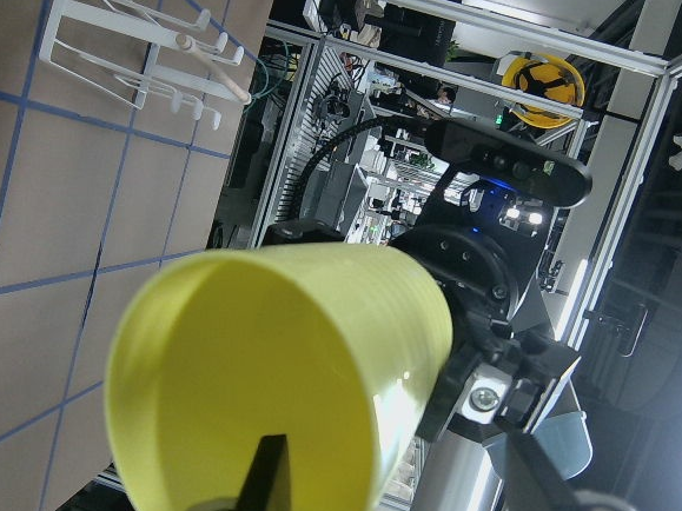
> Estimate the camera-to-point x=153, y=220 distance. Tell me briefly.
Point x=153, y=220 sits about 1.061m away.
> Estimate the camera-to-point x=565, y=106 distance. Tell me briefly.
Point x=565, y=106 sits about 1.691m away.
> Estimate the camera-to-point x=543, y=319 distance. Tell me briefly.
Point x=543, y=319 sits about 0.378m away.
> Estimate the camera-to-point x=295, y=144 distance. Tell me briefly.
Point x=295, y=144 sits about 1.933m away.
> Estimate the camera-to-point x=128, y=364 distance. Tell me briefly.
Point x=128, y=364 sits about 0.141m away.
